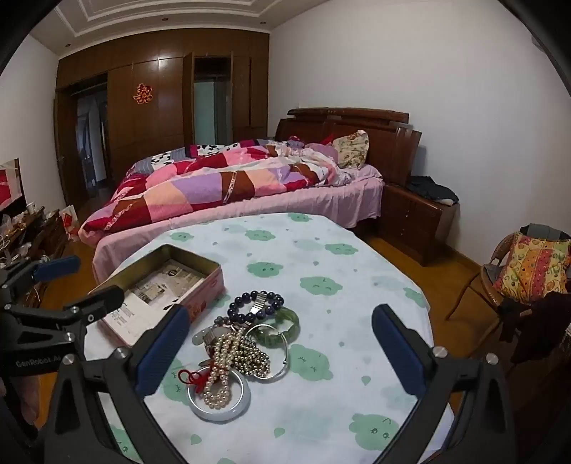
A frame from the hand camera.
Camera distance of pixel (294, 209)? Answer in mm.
Somewhere near 1190 millimetres.
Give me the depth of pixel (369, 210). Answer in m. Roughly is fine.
Looks like 1.51 metres.
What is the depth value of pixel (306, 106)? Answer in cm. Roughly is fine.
Looks like 247 centimetres.
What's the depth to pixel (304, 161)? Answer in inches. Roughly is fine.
Close to 59 inches.
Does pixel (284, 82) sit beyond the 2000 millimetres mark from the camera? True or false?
true
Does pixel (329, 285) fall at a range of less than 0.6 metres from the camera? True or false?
true
